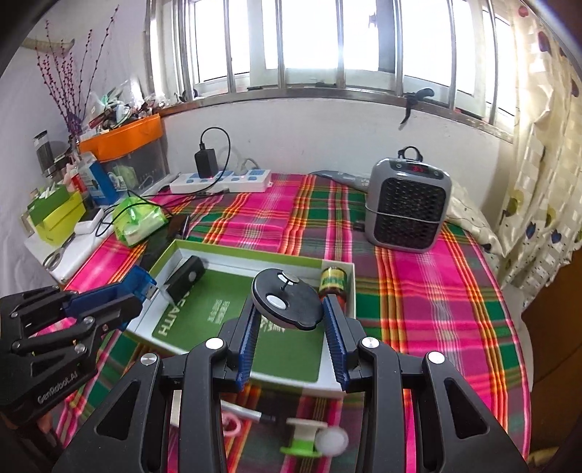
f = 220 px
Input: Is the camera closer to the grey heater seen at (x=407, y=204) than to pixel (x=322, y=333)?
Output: no
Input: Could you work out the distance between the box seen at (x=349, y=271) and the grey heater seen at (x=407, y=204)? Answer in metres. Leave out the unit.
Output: 0.120
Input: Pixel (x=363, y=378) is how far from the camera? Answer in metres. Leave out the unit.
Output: 0.065
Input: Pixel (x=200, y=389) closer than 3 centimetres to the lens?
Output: no
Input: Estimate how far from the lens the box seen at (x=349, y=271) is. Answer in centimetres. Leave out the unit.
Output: 25.1
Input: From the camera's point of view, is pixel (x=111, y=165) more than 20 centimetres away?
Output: yes
